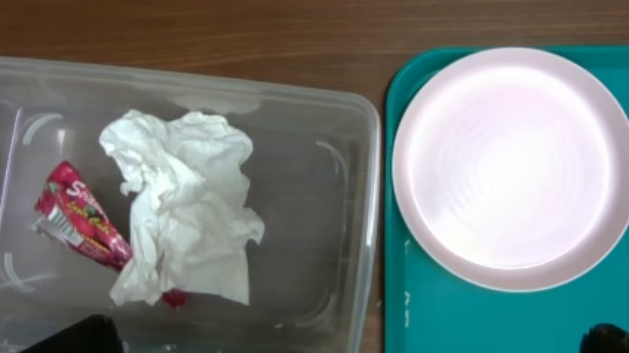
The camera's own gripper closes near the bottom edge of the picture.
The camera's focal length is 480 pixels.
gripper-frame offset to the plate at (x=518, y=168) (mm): 132 to the right, 94 down and 276 forward
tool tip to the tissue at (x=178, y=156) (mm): 286
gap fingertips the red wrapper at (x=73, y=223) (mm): 329
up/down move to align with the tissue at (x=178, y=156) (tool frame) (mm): 71 down
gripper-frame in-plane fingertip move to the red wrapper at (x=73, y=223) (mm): 206 to the left and 117 down
